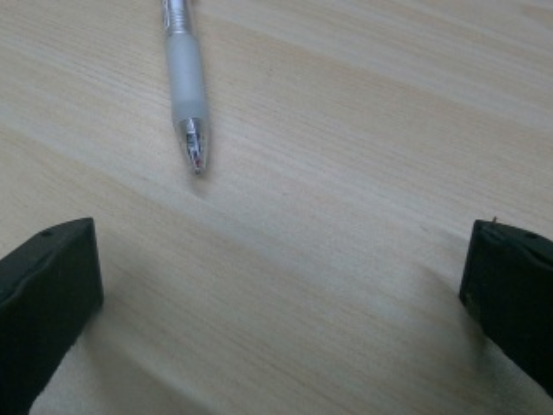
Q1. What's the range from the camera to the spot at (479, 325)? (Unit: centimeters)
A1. 10.1

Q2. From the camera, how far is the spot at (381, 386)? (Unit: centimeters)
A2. 9.4

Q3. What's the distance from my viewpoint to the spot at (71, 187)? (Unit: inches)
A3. 4.3

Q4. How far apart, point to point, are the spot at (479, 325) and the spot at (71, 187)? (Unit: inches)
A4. 4.8

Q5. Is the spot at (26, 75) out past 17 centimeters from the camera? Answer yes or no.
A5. no

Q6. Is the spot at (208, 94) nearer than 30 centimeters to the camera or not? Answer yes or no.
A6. yes

